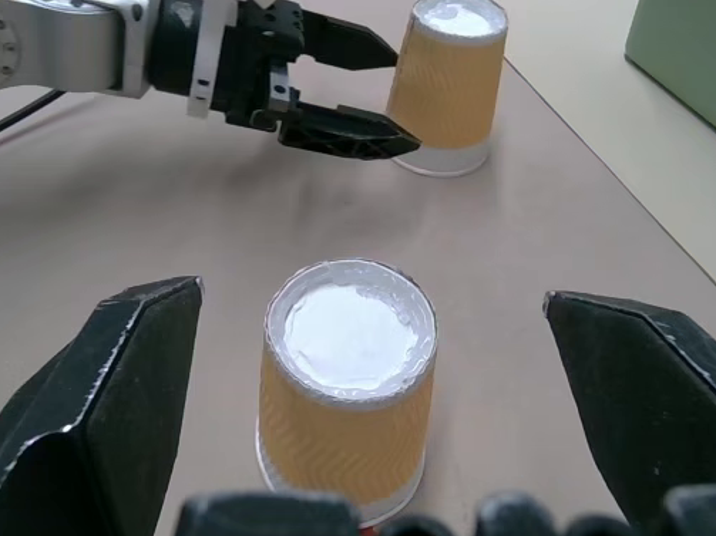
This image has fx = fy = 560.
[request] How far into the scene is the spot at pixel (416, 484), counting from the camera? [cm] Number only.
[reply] 21.0
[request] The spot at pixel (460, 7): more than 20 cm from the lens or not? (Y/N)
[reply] Y
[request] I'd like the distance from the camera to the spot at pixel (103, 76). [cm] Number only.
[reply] 26.9
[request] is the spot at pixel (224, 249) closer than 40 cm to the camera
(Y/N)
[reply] Y
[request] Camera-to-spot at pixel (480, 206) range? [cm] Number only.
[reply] 32.8
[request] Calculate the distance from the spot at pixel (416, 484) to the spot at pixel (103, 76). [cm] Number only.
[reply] 23.4
